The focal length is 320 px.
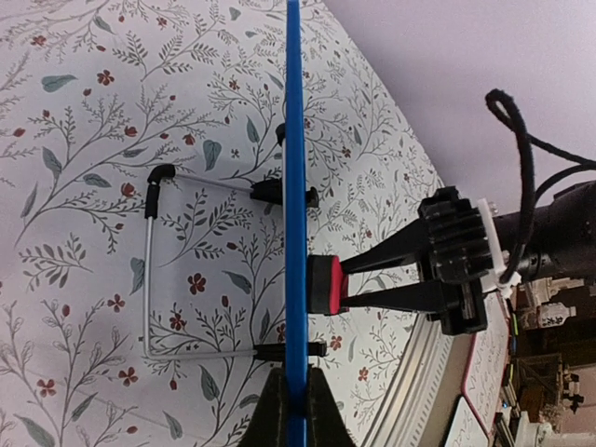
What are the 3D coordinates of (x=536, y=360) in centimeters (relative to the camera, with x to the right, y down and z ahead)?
(291.1, 170.4, 279.4)

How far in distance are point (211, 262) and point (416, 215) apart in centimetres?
38.3

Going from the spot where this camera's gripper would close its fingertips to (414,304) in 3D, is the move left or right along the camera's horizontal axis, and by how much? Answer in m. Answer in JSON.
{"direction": "right", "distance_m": 0.076}

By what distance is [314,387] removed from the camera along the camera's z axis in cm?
7.8

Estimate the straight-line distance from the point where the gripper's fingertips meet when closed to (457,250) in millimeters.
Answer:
81

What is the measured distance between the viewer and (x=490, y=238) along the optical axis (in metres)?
0.12

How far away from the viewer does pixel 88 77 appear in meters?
0.22

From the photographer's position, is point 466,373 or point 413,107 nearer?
point 466,373

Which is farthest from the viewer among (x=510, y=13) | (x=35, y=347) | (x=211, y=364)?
(x=510, y=13)

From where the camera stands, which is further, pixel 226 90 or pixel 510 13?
pixel 510 13

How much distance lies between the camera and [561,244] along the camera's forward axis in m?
0.15

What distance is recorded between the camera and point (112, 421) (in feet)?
0.56

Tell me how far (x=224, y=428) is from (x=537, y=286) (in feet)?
4.65

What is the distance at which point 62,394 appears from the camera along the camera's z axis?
0.15m

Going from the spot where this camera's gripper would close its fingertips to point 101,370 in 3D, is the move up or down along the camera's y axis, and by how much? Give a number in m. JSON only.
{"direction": "down", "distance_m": 0.054}

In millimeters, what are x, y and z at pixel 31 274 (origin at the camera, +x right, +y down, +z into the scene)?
(-181, 38, 163)

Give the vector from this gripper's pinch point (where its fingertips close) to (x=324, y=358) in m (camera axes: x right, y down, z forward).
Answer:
(0.030, 0.094, 0.216)

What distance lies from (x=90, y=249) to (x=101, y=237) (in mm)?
13

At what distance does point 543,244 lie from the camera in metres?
0.17

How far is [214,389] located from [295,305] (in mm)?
194

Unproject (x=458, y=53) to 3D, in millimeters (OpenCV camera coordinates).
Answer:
(322, -326, 510)

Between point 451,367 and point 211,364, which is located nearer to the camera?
point 211,364

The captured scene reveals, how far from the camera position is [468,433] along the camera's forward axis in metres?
0.48

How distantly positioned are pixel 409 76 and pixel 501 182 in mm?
327

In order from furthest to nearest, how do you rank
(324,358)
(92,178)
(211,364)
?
1. (324,358)
2. (211,364)
3. (92,178)

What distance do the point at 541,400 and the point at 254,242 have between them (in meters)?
3.99

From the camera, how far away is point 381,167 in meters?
0.48
